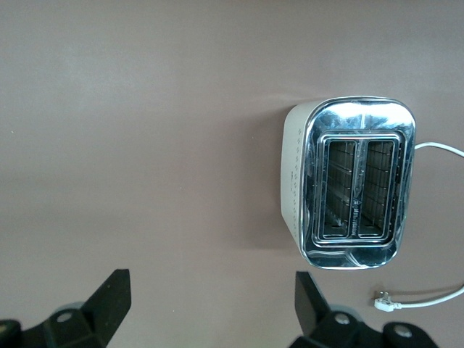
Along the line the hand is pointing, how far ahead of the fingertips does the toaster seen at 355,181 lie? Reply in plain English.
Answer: Estimated 22.5 cm.
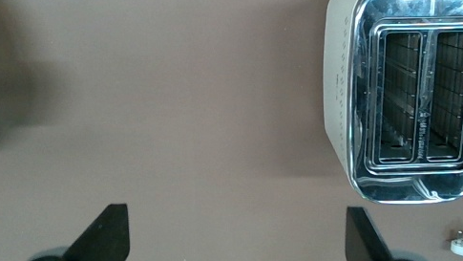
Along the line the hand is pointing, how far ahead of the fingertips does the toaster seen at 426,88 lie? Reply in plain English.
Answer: Estimated 21.7 cm.
